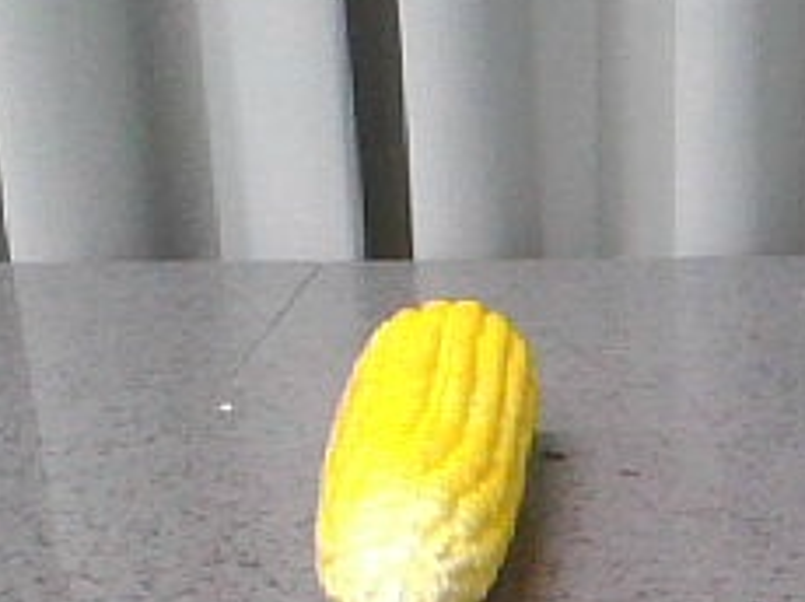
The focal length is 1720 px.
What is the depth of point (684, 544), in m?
0.44
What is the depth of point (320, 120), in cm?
73.1
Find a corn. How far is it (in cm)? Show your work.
Pixel: (428, 474)
Edge pixels: (323, 458), (523, 508)
Size in pixels = √((523 − 323)² + (508 − 458)²) = 206 px
True size ≈ 4.7 cm
Distance from the camera = focal length × true size / size in pixels = 1720 × 4.7 / 206 = 39.2 cm
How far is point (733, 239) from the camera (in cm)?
73.0
